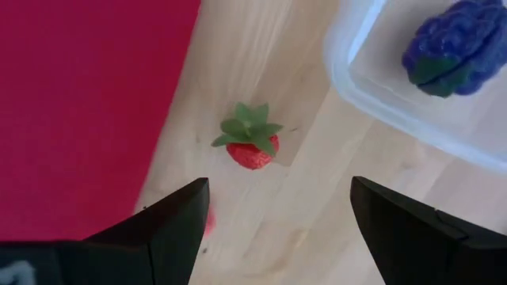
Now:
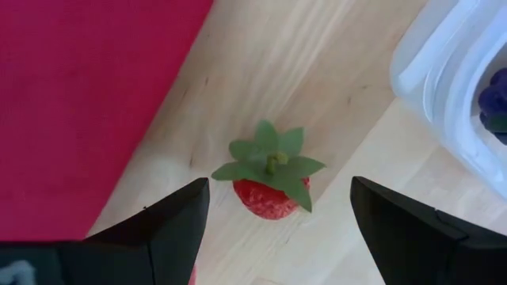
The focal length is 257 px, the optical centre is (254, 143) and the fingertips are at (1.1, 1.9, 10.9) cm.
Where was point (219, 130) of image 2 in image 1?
[212, 112]
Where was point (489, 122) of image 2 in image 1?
[414, 74]
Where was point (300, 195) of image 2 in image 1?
[268, 147]
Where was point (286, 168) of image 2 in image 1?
[258, 132]
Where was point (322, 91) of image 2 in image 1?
[281, 74]
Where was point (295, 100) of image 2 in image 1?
[262, 83]
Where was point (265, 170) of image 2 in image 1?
[245, 136]
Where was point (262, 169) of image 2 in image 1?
[243, 136]
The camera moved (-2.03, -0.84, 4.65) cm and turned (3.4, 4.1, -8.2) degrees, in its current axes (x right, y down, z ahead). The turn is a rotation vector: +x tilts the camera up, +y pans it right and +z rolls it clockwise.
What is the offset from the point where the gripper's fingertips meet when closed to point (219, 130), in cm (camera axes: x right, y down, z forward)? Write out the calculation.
Same point in image 1: (212, 112)
Lens distortion: small
Without the rotation = (212, 112) rotated by (-3.4, -4.1, 8.2) degrees = (197, 120)
Parallax in x = 197 − 219 = -22 px
Pixels from centre = 197 − 254 = -57 px
Depth = (focal length × move right − pixels from centre × move ahead) ÷ parallax = (257 × (-2.03) − (-57) × 4.65) ÷ (-22) = (-521.71 − (-265.05)) ÷ (-22) = -256.66 ÷ (-22) = 11.7 cm
Right of the camera = (x − centre x) × depth ÷ focal length = (219 − 254) × 11.7 ÷ 257 = -1.6 cm
Down from the camera = (y − centre y) × depth ÷ focal length = (130 − 143) × 11.7 ÷ 257 = -0.6 cm
From the fingertips = (right, down, depth) − fingertips = (-1.6, -0.6, 11.7) − (1.1, 1.9, 10.9) = (-2.7, -2.5, 0.8) cm
Between the fingers? no
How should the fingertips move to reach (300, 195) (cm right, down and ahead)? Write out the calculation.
Same point in image 1: (268, 147)
Lens distortion: small
Without the rotation = (268, 147) rotated by (-3.4, -4.1, 8.2) degrees = (248, 163)
Parallax in x = 248 − 300 = -52 px
Pixels from centre = 248 − 254 = -6 px
Depth = (focal length × move right − pixels from centre × move ahead) ÷ parallax = (257 × (-2.03) − (-6) × 4.65) ÷ (-52) = (-521.71 − (-27.9)) ÷ (-52) = -493.81 ÷ (-52) = 9.5 cm
Right of the camera = (x − centre x) × depth ÷ focal length = (300 − 254) × 9.5 ÷ 257 = 1.7 cm
Down from the camera = (y − centre y) × depth ÷ focal length = (195 − 143) × 9.5 ÷ 257 = 1.9 cm
From the fingertips = (right, down, depth) − fingertips = (1.7, 1.9, 9.5) − (1.1, 1.9, 10.9) = (0.6, 0.0, -1.4) cm
Between the fingers? yes
